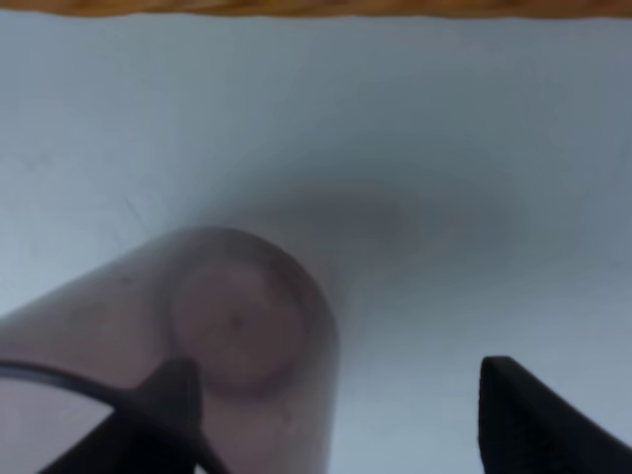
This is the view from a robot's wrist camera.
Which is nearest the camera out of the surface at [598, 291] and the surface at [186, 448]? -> surface at [186, 448]
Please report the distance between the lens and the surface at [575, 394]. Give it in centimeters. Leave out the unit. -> 16.6
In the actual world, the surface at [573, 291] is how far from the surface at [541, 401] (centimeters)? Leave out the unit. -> 7.4
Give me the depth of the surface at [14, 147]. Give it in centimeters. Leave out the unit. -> 16.7
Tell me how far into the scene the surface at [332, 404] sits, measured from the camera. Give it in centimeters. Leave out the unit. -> 17.3
